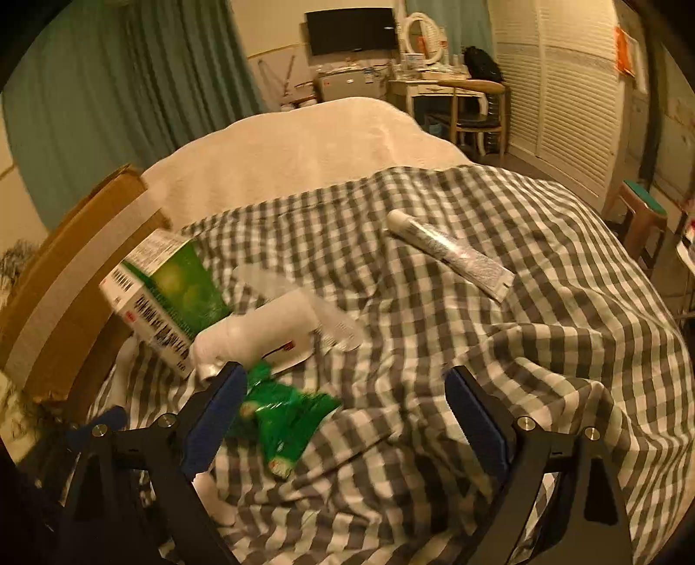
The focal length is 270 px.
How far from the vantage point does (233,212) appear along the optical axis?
1.048ft

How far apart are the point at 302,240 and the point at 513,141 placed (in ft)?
8.964

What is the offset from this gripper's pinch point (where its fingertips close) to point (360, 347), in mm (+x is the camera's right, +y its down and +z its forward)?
(9, 3, 57)

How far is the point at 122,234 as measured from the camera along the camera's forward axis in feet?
0.681

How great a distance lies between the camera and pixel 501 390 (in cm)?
12.3

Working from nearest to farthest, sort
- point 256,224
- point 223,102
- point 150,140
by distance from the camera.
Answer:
point 256,224, point 150,140, point 223,102

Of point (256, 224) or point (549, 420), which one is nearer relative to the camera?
point (549, 420)

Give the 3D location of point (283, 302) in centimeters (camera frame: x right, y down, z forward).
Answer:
(-4.4, 0.8, 18.1)

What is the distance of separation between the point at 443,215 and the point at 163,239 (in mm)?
249

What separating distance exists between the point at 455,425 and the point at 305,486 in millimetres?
93

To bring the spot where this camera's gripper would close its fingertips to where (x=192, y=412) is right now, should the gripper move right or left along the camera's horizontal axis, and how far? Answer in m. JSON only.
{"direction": "left", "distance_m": 0.053}

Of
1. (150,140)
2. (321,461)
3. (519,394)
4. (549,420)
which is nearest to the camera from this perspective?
(549,420)

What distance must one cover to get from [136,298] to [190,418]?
0.119 meters

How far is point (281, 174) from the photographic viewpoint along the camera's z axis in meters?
0.384

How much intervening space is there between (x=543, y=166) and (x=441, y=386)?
2.495m

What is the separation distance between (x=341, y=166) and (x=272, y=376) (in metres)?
0.322

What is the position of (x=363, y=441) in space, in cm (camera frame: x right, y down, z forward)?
(1.0, 8.7, 13.7)

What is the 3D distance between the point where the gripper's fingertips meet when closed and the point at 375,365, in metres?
0.052

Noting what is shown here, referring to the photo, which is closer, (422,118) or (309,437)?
(309,437)

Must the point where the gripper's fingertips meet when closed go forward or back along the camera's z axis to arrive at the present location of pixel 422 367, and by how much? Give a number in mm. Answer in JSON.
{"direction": "forward", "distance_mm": 38}

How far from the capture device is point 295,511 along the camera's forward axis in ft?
0.373

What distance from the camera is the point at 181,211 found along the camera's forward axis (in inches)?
14.46

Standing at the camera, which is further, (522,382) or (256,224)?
(256,224)

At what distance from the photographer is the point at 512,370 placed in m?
0.130

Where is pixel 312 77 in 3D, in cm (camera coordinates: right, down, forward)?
(-28.8, -177.9, 169.8)

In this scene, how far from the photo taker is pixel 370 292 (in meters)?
0.224

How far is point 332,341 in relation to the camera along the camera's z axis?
0.193 m
